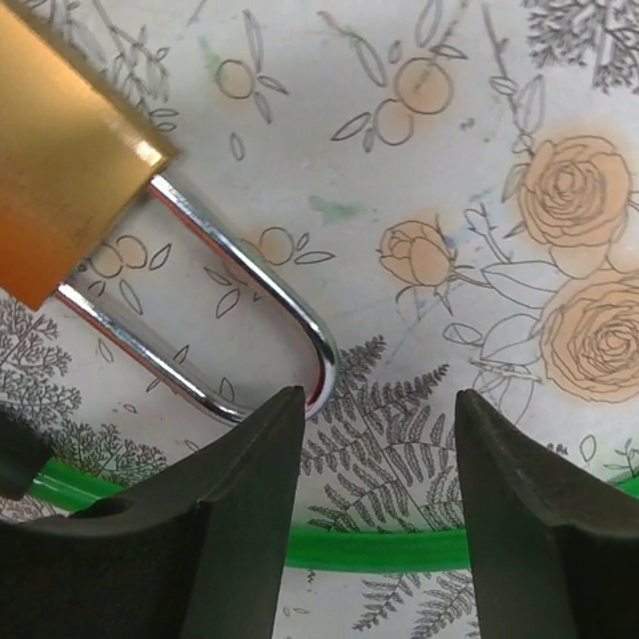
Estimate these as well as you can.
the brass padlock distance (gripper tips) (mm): 99
